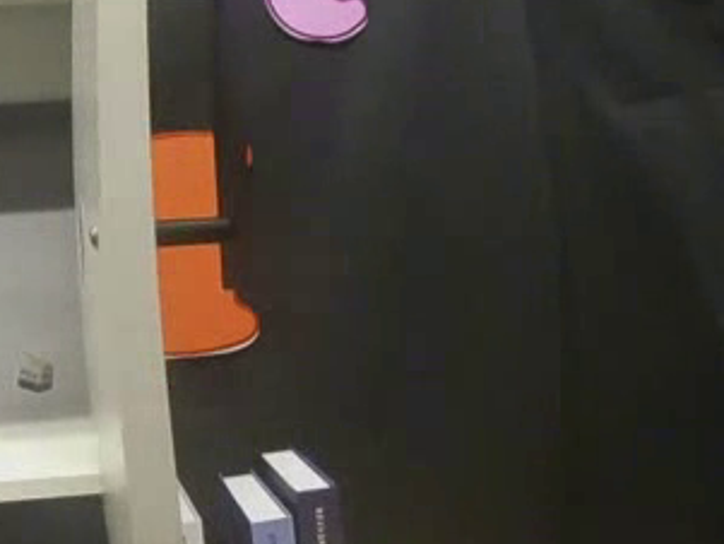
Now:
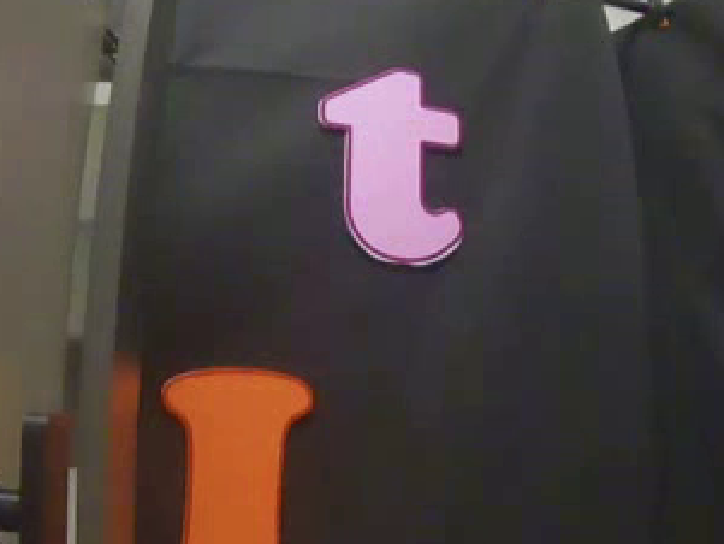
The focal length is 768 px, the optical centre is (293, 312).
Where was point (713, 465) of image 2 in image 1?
[606, 212]
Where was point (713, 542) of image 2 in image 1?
[614, 279]
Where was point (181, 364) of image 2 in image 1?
hidden
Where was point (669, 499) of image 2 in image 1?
[571, 245]
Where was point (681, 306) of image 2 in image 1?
[566, 80]
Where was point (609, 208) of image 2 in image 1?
out of view
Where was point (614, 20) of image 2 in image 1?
out of view
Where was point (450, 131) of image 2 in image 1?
out of view
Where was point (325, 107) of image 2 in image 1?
out of view
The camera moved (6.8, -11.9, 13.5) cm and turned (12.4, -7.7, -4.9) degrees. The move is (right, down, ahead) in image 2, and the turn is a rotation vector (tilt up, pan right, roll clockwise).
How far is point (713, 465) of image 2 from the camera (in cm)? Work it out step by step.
In image 1: (606, 212)
Lens distortion: too large to triangulate
Estimated depth ≈ 85.6 cm
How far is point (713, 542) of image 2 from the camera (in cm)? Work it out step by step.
In image 1: (614, 279)
Lens distortion: too large to triangulate
Estimated depth ≈ 83.1 cm
